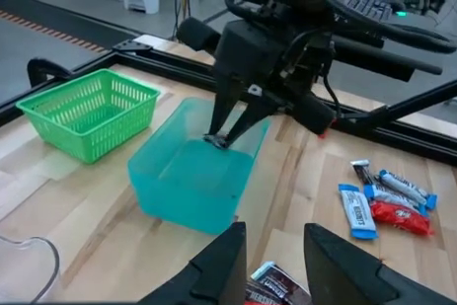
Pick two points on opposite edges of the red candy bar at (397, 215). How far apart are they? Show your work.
Actual span ≈ 8.4 cm
Edges: (370, 206), (431, 227)
Span in the image = √((431 - 370)² + (227 - 206)²) = 65 px
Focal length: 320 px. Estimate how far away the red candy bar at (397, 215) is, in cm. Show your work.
Distance = focal length · actual span / span in the image = 320 · 8.4 / 65 = 41.4 cm
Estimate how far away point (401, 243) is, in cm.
40.5
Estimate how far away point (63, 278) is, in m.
0.298
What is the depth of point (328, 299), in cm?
8.3
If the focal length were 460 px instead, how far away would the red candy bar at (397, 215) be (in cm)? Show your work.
Distance = focal length · actual span / span in the image = 460 · 8.4 / 65 = 59.4 cm
